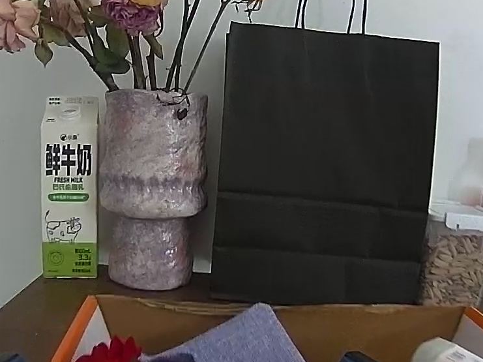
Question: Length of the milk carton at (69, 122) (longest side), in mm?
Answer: 234 mm

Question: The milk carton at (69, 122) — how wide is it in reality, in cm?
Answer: 6.9 cm

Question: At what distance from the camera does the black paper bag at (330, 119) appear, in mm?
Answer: 534 mm

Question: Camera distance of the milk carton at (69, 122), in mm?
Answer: 586 mm

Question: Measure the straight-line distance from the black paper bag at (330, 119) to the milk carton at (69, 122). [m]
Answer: 0.316 m

